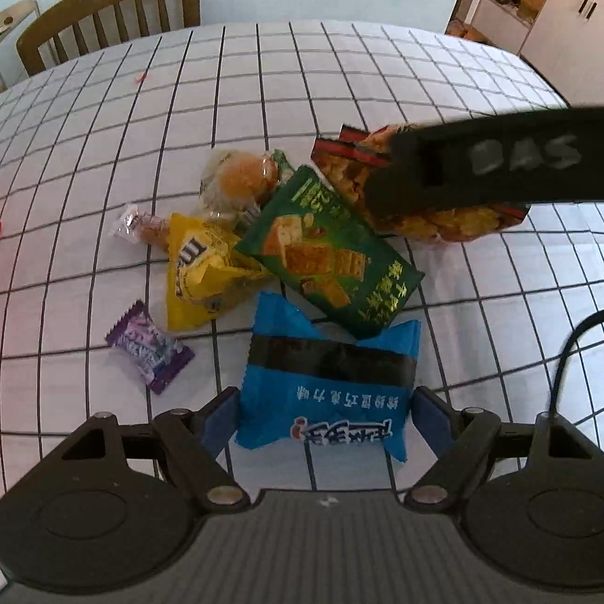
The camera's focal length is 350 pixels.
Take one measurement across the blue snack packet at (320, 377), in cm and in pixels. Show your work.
Actual size ≈ 6.6 cm
Edges: (246, 369), (412, 388)
Apparent size = √((412 − 246)² + (388 − 369)²) = 167 px
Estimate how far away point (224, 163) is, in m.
0.166
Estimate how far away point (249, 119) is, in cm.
22.4
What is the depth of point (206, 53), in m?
0.259
